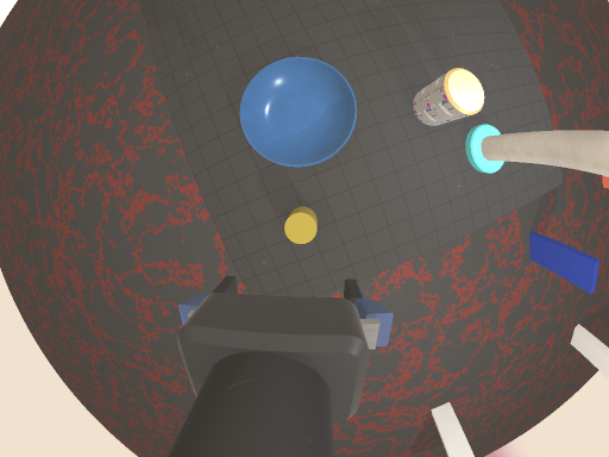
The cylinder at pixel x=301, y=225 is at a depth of 35.8cm.
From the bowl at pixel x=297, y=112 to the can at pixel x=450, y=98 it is 23.0cm.
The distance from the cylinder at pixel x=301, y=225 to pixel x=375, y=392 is 164.4cm.
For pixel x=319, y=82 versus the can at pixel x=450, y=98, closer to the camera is the can at pixel x=450, y=98.
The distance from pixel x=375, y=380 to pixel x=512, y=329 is 109.8cm.
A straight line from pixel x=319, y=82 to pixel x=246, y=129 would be 13.6cm long.
